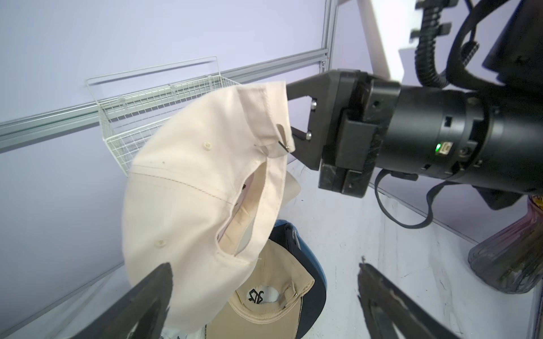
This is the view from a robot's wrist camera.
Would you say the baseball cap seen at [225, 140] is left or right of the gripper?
left
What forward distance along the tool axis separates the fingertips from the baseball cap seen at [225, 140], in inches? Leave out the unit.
3.5
